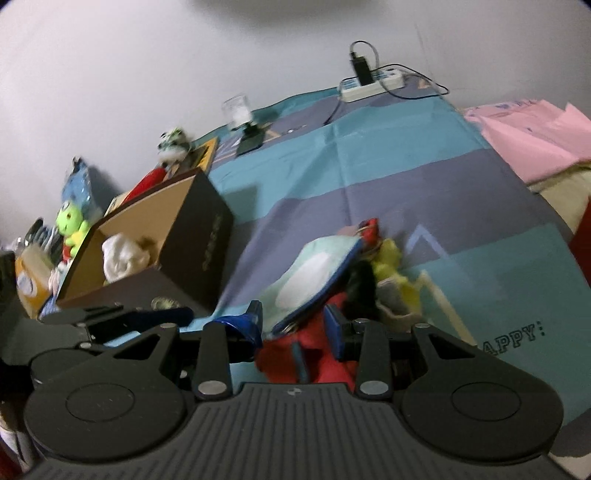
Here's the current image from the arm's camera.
Prompt: Does the gap between the lens and point (157, 340) exceed 19 cm? True or false?
Response: False

Prompt: I'm trying to tell which is farther from the camera, point (480, 58) or point (489, 281).
Response: Point (480, 58)

Prompt: Estimate depth: point (268, 157). Measure in centimeters.
Response: 56.3 cm

Prompt: Can you tell how far point (222, 300) is from the camera in centimeters?
Response: 34.0 cm

Prompt: Depth reading at point (181, 324) in centimeters?
Response: 21.4 cm

Prompt: What distance separates point (197, 15) from the camera in centimeters?
Response: 49.5 cm

Prompt: how far is point (268, 157) from point (222, 300) in real life
Measure in centimeters.
Response: 33.8 cm

Prompt: If you stretched a string from point (181, 324) straight to point (489, 281), how long would it be in centimeters?
Response: 29.4 cm

